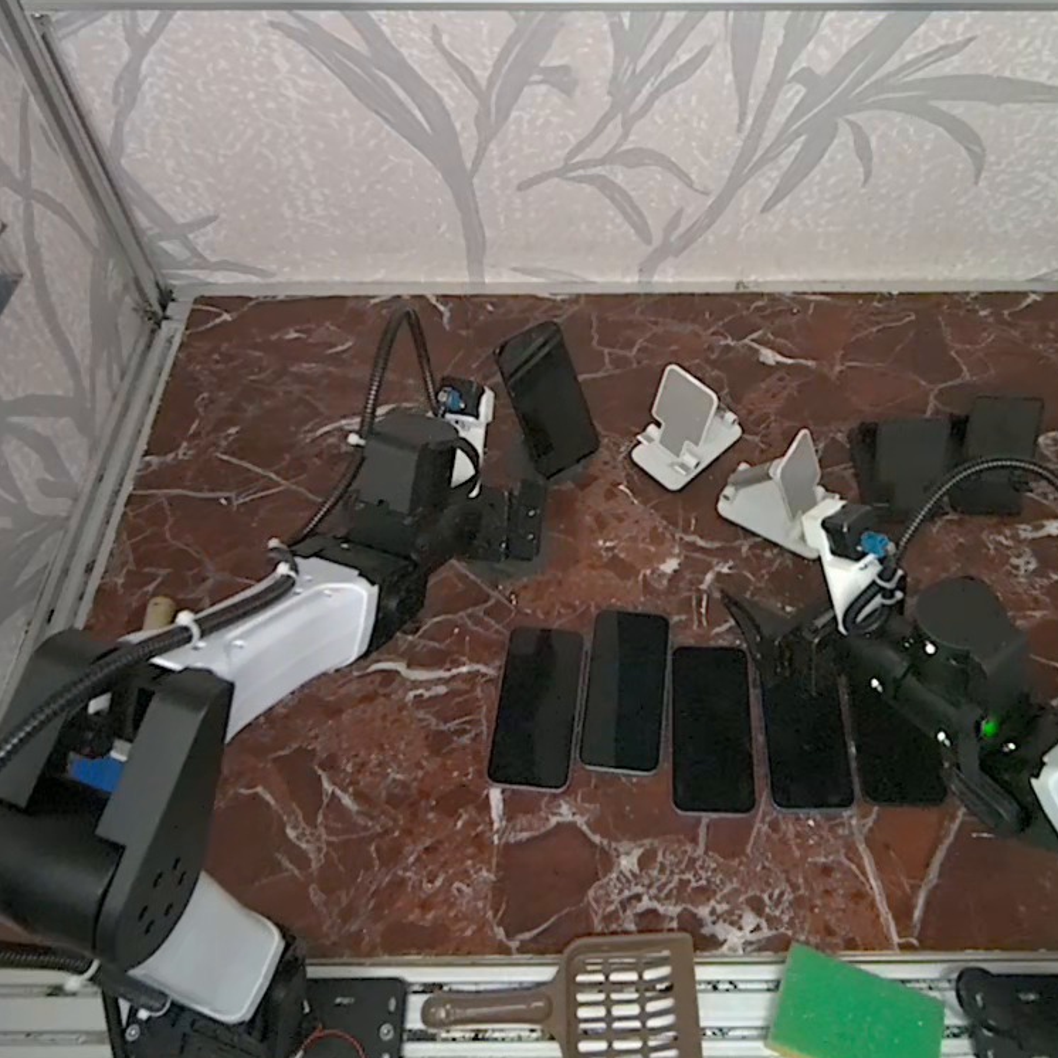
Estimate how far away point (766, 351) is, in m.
1.194
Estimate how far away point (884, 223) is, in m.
1.231
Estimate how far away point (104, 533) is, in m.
1.064
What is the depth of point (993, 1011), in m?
0.762
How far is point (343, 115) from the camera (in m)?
1.106
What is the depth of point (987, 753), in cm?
68.3
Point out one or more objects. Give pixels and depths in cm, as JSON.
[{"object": "black phone stand", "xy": [899, 463], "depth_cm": 100.5}, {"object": "black phone on white stand", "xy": [628, 644], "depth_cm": 96.4}, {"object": "black phone right white stand", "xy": [895, 742], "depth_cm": 74.0}, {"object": "black phone", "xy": [536, 665], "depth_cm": 94.5}, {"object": "white phone stand back", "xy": [689, 430], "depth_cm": 103.6}, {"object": "black stand", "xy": [999, 434], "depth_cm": 101.3}]
